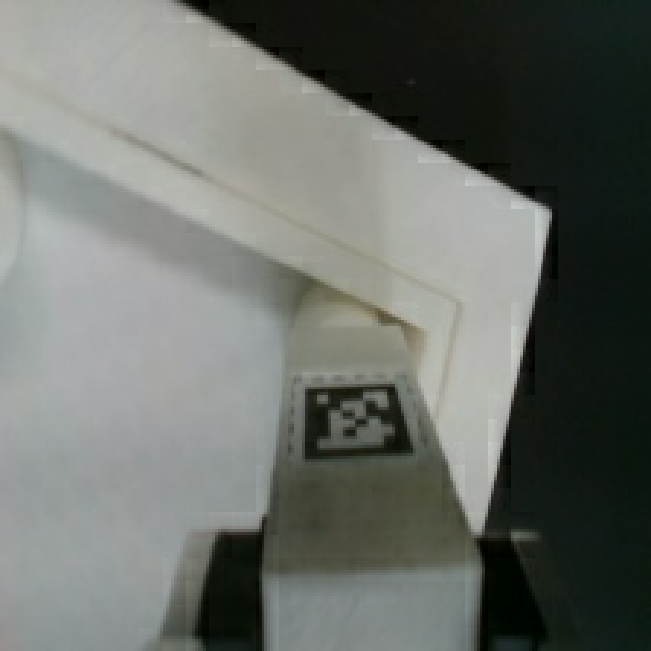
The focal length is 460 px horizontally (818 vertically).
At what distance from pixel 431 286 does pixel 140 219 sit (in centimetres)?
8.8

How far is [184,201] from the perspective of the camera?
11.6 centimetres

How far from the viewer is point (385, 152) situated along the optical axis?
0.12 meters

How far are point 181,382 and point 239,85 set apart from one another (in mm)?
64

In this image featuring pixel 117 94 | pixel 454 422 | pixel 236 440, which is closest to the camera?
pixel 117 94

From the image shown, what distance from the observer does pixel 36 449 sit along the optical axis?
0.15 metres

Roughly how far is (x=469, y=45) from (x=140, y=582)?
15.0 centimetres

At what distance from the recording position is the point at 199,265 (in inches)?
5.73

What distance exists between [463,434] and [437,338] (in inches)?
0.75

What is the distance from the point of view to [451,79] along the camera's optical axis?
0.14 m

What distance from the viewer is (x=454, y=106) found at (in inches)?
5.77

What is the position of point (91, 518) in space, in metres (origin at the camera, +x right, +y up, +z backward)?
(-0.081, -0.038, -0.156)

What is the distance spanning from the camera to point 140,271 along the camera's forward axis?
14.4cm

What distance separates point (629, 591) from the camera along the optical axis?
18.3 centimetres

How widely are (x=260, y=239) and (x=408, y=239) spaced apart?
0.130 ft

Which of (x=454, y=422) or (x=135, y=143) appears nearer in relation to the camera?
(x=135, y=143)

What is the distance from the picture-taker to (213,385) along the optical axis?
0.15 m

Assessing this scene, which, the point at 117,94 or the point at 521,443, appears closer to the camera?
the point at 117,94

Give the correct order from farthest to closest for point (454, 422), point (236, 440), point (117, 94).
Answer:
point (236, 440) > point (454, 422) > point (117, 94)

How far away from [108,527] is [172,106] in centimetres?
9.0

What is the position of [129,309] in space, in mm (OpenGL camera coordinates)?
(-64, 2, -146)

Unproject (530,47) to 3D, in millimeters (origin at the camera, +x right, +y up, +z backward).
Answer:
(63, 49, -146)
